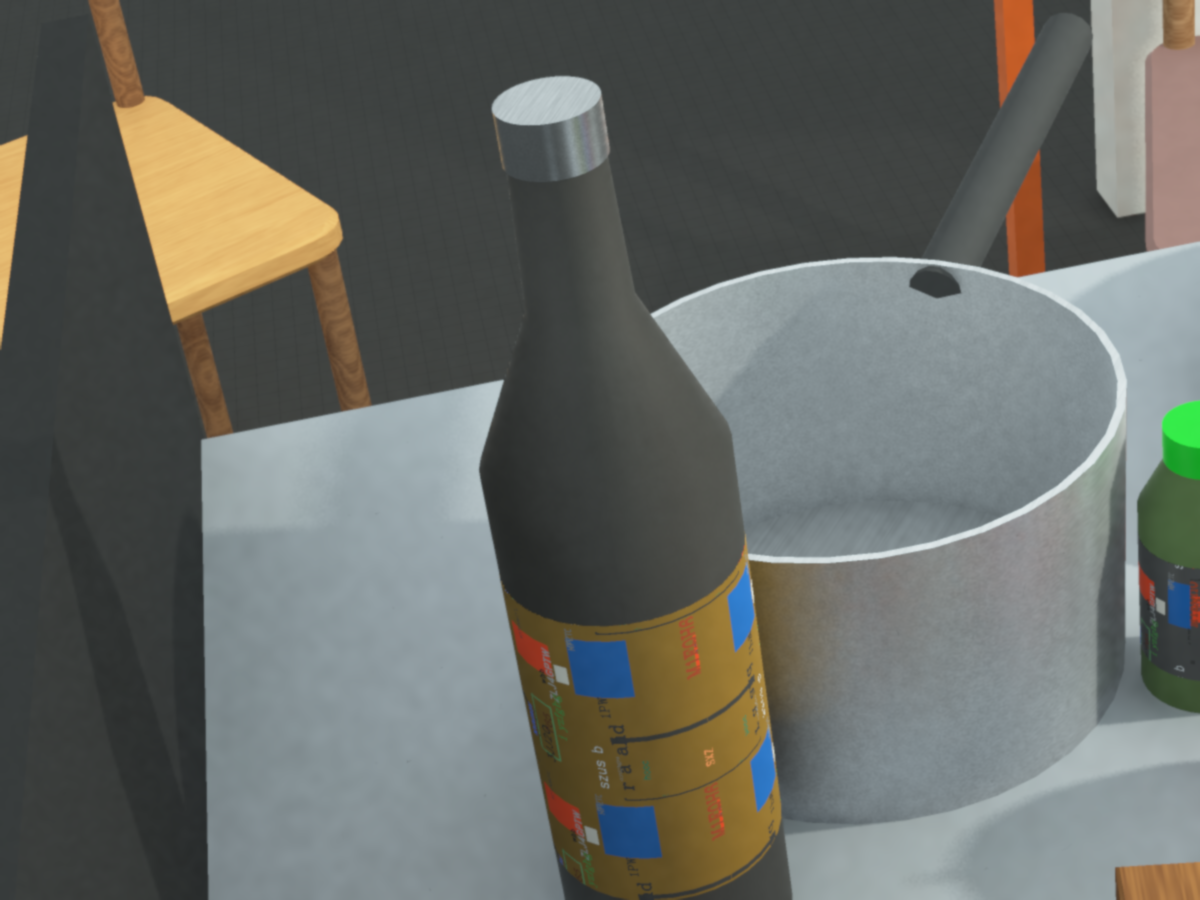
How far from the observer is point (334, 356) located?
2169 mm

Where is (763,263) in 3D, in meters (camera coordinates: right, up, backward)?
(0.195, 0.222, -2.886)

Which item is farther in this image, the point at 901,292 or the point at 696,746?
the point at 901,292

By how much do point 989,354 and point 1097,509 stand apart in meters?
0.13

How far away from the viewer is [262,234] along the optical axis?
210.4 cm

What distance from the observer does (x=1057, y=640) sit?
82.6cm

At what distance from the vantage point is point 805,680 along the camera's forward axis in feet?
2.66

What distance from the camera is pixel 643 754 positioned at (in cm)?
73.5

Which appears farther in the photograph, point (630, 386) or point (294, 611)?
point (294, 611)

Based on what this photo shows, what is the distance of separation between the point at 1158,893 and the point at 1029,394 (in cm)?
27.3

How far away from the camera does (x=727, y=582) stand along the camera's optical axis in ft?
2.36

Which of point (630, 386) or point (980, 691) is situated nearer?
point (630, 386)

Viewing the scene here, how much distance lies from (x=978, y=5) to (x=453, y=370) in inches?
43.09

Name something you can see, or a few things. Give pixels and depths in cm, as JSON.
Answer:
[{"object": "pot", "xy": [919, 455], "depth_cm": 98.1}]

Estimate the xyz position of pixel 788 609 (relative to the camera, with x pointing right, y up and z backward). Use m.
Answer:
(0.062, -0.052, -0.793)

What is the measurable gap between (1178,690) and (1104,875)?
9.0cm

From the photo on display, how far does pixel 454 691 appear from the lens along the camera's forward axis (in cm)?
93.8

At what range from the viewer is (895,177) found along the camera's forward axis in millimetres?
3022
